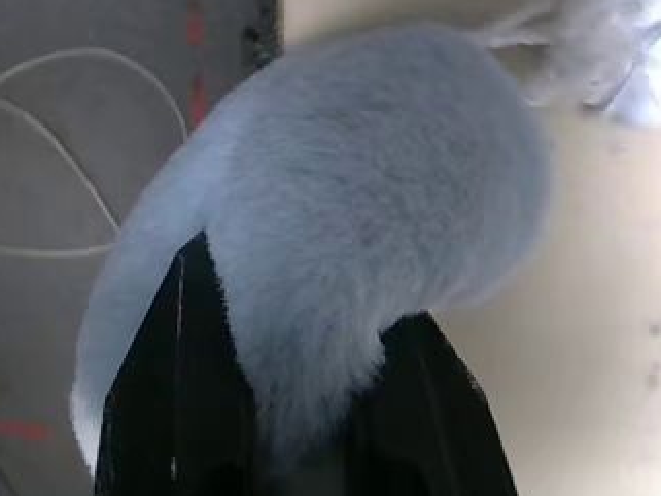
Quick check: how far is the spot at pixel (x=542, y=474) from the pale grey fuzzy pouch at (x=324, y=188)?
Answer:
In the real scene, the spot at pixel (x=542, y=474) and the pale grey fuzzy pouch at (x=324, y=188) are separated by 10.2 cm, point to point.
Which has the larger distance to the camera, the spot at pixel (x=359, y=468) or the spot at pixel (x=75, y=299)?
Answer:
Between the spot at pixel (x=359, y=468) and the spot at pixel (x=75, y=299), the more distant from the lens is the spot at pixel (x=75, y=299).
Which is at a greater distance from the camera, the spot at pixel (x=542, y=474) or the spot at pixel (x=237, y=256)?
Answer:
Of the pair the spot at pixel (x=542, y=474) and the spot at pixel (x=237, y=256), the one farther out is the spot at pixel (x=542, y=474).
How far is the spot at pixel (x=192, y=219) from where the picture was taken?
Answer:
In camera coordinates, the spot at pixel (x=192, y=219) has a depth of 11.0 cm.
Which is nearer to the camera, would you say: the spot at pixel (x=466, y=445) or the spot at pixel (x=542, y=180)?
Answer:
Between the spot at pixel (x=466, y=445) and the spot at pixel (x=542, y=180), the lens is nearest to the spot at pixel (x=466, y=445).
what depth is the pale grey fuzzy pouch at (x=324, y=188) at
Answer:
The depth of the pale grey fuzzy pouch at (x=324, y=188) is 10.3 cm.
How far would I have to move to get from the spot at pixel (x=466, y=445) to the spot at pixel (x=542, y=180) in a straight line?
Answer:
The vector from the spot at pixel (x=466, y=445) to the spot at pixel (x=542, y=180) has a length of 4.8 cm.
